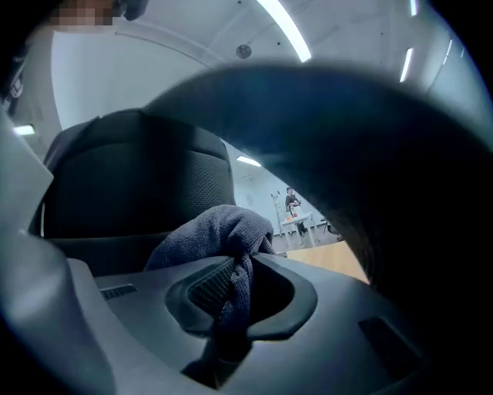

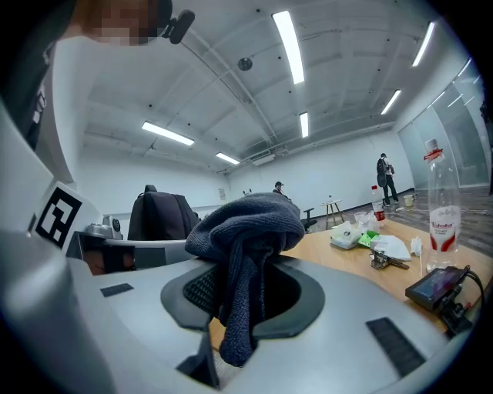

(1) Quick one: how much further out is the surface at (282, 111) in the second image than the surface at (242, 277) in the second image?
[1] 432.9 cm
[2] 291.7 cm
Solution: 2
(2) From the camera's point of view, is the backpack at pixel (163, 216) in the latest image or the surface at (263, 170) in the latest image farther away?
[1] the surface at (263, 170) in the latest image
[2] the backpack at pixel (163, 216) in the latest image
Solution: 1
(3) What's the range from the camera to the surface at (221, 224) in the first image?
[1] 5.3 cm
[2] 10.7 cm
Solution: 2
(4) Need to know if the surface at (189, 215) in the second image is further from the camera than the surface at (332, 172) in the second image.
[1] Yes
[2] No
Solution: 2
